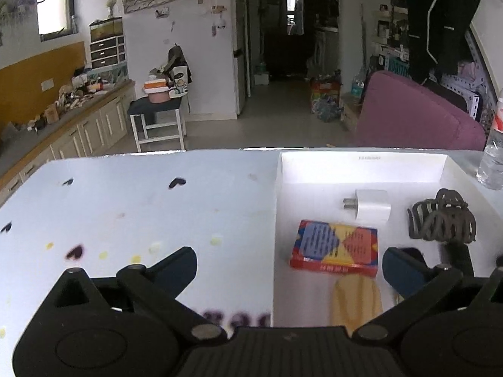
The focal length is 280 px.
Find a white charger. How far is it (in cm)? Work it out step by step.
Location: (370, 204)
Endpoints: (343, 204), (390, 206)
Size in the image = sqrt((390 - 343)^2 + (206 - 204)^2) = 47 px
Real size: about 6.0 cm
Distance from the camera = focal length * real size / size in the image = 280 * 6.0 / 47 = 35.7 cm
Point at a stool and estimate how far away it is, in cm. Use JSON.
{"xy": [142, 106], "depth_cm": 192.1}
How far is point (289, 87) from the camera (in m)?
3.791
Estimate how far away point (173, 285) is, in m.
0.110
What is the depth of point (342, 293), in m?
0.233
